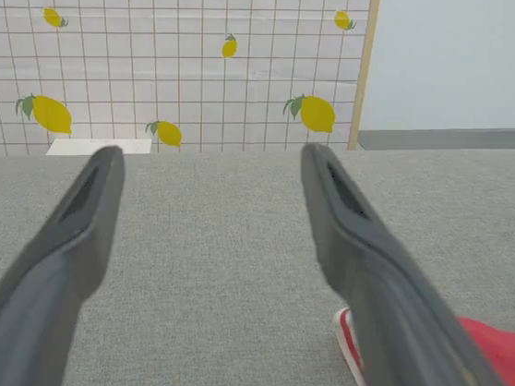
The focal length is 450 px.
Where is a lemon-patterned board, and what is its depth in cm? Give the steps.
Pixel: (307, 105)
Opposite edges: (285, 104), (334, 120)
Apparent span = sqrt((334 - 285)^2 + (120 - 104)^2) = 52 px
Real span ≈ 12.1 cm
Distance = focal length * real span / apparent span = 450 * 12.1 / 52 = 104.7 cm
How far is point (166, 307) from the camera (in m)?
0.285
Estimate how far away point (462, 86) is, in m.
1.188
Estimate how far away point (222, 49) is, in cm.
94.7
